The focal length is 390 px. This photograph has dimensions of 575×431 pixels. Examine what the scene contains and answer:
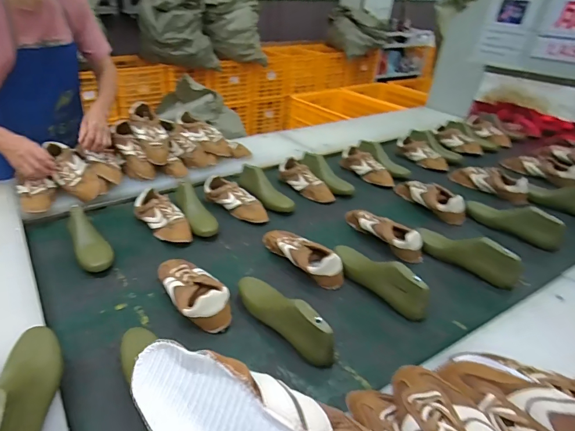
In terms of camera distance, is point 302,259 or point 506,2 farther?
point 506,2

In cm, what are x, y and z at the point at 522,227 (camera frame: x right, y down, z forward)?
(62.6, 3.3, 114.6)

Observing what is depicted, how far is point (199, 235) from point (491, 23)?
1710 millimetres

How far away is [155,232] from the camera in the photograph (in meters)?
0.979

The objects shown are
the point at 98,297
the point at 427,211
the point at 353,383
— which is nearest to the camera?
the point at 353,383

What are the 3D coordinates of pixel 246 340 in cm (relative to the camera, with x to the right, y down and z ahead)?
(-7.9, 23.7, 72.6)

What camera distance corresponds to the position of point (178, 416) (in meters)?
0.310

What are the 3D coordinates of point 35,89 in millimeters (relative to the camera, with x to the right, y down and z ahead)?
(-762, -382, 1084)

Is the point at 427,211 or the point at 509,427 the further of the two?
the point at 427,211

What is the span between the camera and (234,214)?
3.578 feet

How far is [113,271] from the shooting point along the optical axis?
856 millimetres

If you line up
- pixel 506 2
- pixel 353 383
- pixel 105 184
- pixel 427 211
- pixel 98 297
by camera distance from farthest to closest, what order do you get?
pixel 506 2 > pixel 427 211 > pixel 105 184 > pixel 98 297 > pixel 353 383

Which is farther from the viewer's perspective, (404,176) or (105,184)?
(404,176)

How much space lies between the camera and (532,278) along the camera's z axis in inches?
45.90

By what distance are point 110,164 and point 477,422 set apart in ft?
3.429

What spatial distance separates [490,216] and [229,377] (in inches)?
42.67

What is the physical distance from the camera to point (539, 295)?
883 mm

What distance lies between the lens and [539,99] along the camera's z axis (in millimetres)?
1829

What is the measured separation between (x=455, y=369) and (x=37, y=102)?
1263mm

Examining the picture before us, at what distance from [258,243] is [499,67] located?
60.57 inches

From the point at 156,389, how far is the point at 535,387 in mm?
449

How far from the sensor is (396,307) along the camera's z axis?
84.4 cm

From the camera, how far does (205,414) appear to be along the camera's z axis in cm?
30.8
